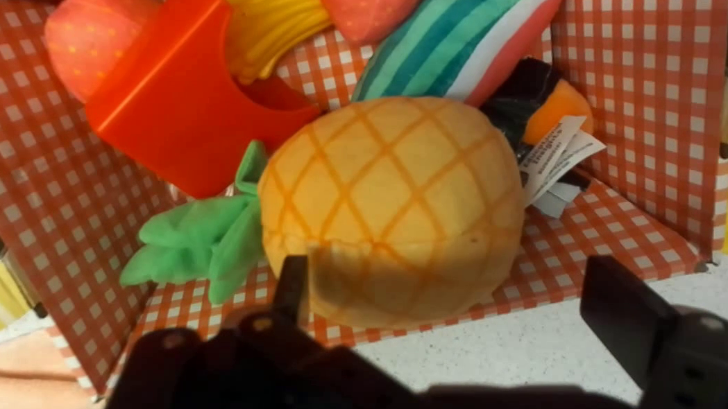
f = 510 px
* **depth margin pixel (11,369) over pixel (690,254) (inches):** 4
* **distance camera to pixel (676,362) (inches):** 4
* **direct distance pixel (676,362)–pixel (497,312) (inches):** 4
